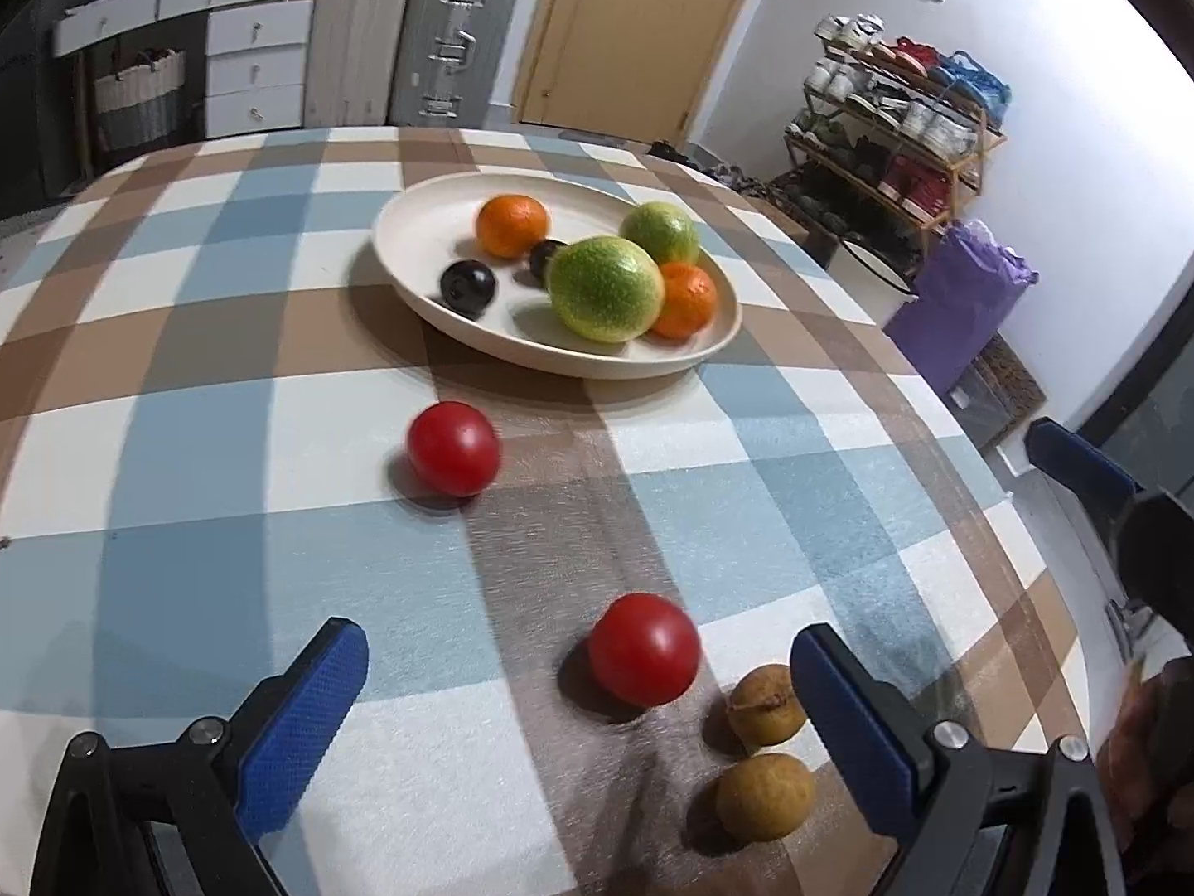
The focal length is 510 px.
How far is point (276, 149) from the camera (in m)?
0.315
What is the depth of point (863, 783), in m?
0.068
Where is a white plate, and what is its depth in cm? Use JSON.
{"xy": [423, 228], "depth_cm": 25.2}
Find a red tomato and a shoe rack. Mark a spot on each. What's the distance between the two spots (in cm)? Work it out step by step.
Red tomato: pixel (644, 646), depth ≈ 12.5 cm
Shoe rack: pixel (966, 171), depth ≈ 95.6 cm
Gap in the image plane ≈ 145.5 cm
Depth gap = 95.6 − 12.5 = 83.1 cm
Total distance = √(gap in the image plane² + depth gap²) = √(145.5² + 83.1²) = 167.6 cm
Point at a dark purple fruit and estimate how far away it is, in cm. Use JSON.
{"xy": [465, 283], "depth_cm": 20.8}
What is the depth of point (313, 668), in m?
0.083
